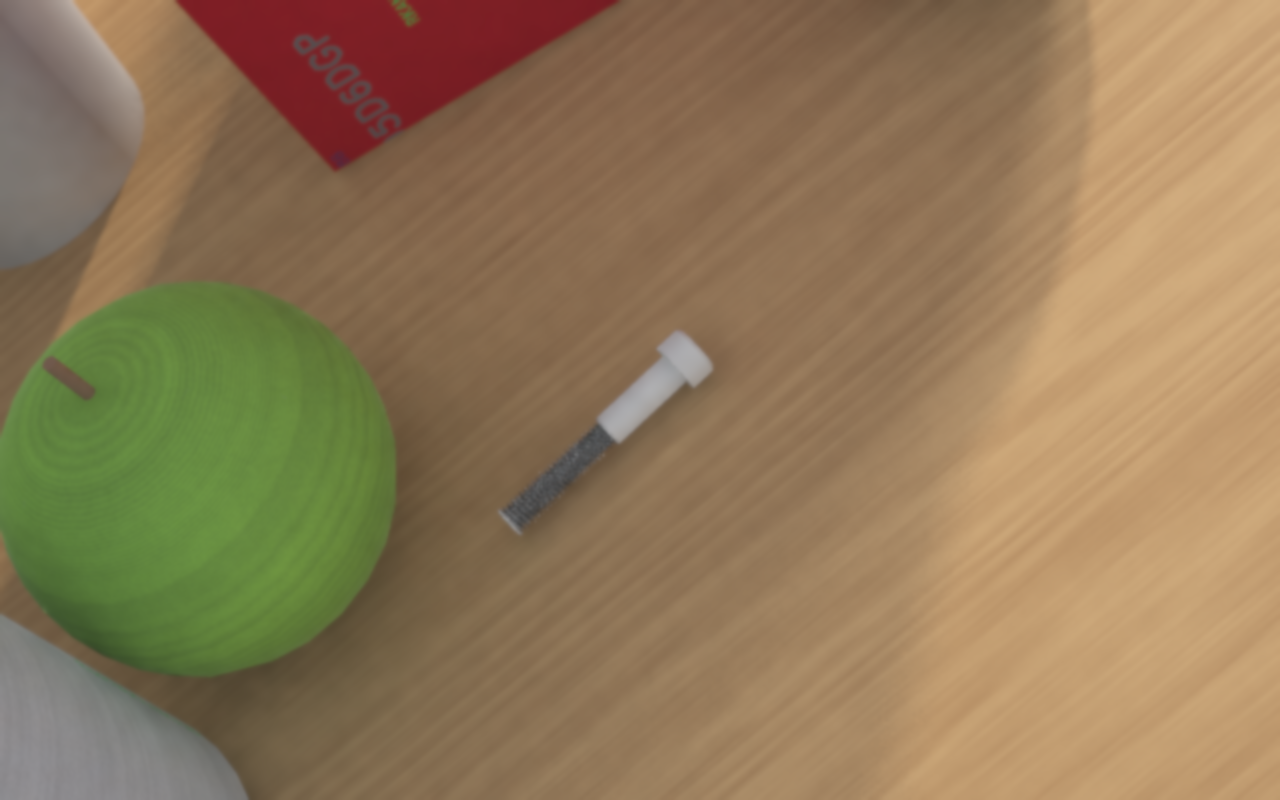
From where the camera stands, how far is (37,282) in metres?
0.441

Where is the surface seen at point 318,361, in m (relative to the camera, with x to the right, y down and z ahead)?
(-0.052, -0.006, 0.339)

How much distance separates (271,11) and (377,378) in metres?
0.070

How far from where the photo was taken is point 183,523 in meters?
0.321

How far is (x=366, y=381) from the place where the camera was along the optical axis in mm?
351

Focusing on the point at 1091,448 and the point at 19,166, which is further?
the point at 19,166

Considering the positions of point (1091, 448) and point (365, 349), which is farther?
point (365, 349)

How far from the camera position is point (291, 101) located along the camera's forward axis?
401mm

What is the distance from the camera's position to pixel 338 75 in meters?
0.400

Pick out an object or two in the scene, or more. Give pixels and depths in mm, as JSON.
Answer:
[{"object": "bolt", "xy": [614, 425], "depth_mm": 354}]

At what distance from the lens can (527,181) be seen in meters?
0.398

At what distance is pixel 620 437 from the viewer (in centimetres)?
35.5

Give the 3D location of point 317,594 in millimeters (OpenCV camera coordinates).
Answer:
(-52, 32, 337)

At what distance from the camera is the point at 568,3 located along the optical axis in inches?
15.97

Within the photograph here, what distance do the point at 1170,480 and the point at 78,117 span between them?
0.778ft

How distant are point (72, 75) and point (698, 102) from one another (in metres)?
0.132

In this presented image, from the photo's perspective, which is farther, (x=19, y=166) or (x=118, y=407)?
(x=19, y=166)
